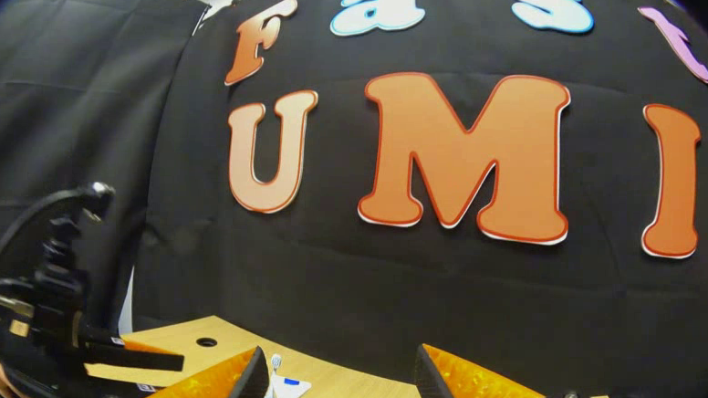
Need depth of pixel (x=484, y=338) from the camera. [cm] Digits only.
Answer: 37.6
Straight-line distance, pixel (x=484, y=338) to pixel (x=272, y=348), in cm? Digits only.
Answer: 46.6
Pixel (x=272, y=348) further away than pixel (x=559, y=370)? Reply YES or NO.
Answer: YES
